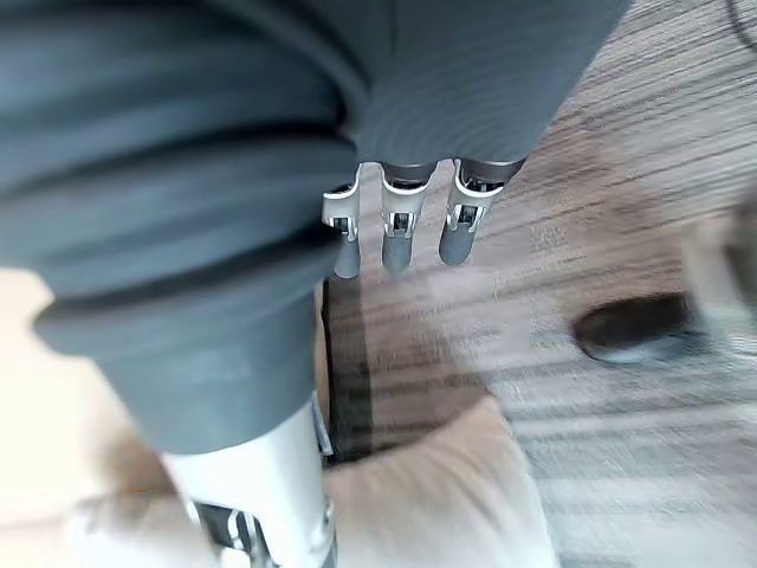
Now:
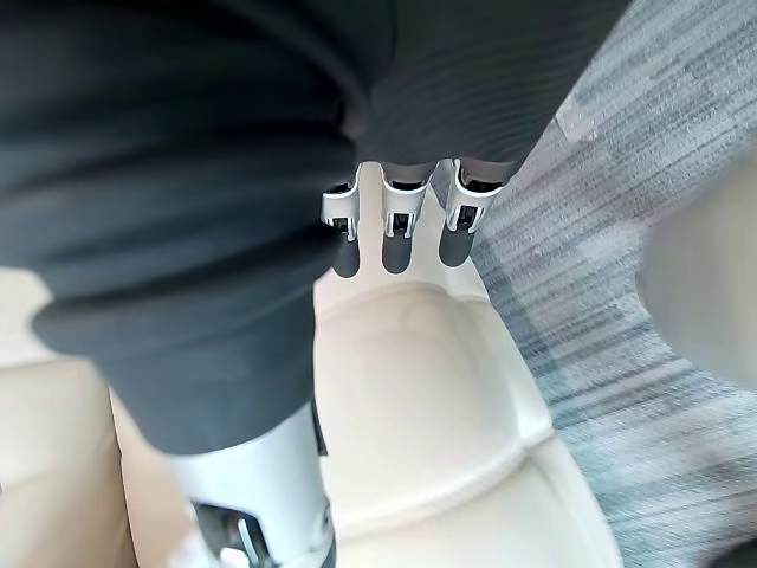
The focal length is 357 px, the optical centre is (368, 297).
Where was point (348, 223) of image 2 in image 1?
on the gripper
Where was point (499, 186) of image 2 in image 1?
on the gripper
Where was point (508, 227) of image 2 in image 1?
hidden
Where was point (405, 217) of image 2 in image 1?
on the gripper
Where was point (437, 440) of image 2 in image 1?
[117, 415]
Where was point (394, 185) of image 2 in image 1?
on the gripper
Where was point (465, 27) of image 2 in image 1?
on the gripper
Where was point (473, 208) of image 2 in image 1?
on the gripper
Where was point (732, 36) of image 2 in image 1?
[650, 93]
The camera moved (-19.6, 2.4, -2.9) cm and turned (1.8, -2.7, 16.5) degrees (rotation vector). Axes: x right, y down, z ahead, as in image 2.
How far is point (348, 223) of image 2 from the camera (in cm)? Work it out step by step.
In image 1: it moves with the camera, so can't triangulate
Depth by eye ≈ 14.2 cm
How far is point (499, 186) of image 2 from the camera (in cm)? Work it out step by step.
In image 1: it moves with the camera, so can't triangulate
Depth by eye ≈ 13.2 cm
